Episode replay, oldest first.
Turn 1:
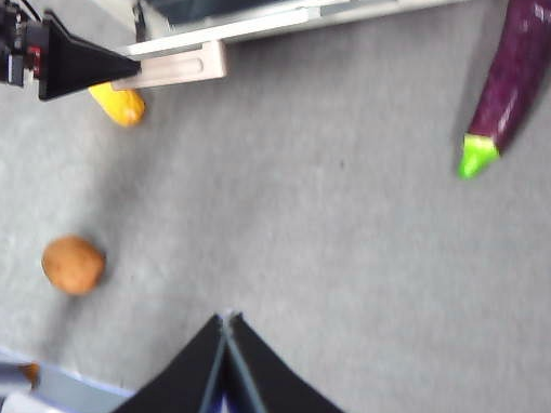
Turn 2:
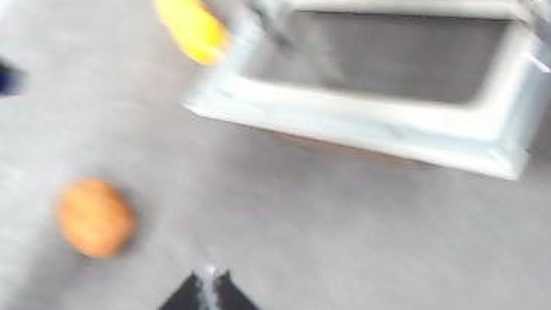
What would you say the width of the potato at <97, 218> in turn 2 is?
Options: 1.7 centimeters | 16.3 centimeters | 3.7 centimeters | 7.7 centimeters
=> 7.7 centimeters
